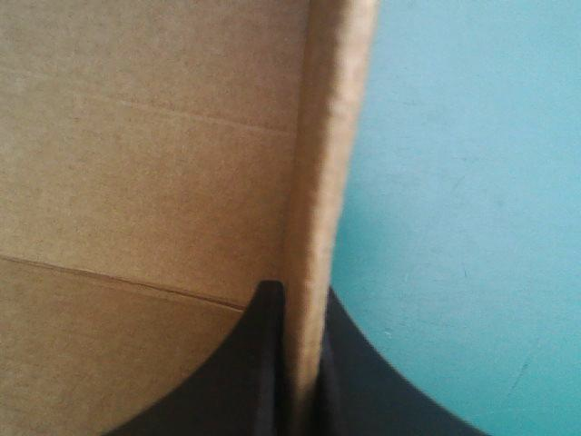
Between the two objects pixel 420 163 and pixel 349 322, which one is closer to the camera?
pixel 349 322

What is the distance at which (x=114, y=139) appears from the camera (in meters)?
0.17

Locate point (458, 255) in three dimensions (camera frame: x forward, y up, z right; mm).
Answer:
(217, -28, 81)

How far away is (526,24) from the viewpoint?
20.8cm

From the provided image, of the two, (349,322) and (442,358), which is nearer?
(349,322)

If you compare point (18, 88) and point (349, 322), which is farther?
point (18, 88)

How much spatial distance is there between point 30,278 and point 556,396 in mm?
246

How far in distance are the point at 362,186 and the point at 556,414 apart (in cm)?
14.6

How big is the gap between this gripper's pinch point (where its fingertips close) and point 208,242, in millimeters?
71

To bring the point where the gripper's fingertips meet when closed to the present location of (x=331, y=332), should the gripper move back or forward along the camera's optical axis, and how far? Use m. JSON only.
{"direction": "back", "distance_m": 0.031}

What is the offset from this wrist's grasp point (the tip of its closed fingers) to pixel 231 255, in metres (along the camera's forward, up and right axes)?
(0.061, 0.008, -0.025)

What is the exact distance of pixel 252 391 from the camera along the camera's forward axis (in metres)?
0.07

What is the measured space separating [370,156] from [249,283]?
8.5 cm

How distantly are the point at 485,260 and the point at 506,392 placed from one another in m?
0.07

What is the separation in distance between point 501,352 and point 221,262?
0.14m

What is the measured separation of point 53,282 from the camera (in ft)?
0.60

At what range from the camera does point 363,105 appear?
0.21 m

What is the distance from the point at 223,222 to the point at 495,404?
0.16 meters

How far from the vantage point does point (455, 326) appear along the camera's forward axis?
220 mm

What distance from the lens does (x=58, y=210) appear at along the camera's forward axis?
0.18 metres

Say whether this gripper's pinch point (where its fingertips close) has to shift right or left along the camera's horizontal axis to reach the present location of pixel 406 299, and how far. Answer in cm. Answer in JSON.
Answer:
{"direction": "right", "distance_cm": 5.6}

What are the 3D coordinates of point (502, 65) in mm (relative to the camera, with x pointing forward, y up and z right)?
(210, 61, 99)

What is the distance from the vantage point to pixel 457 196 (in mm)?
215

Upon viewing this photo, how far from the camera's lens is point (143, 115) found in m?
0.17

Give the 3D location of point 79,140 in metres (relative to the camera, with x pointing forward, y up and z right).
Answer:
(0.175, 0.022, -0.081)
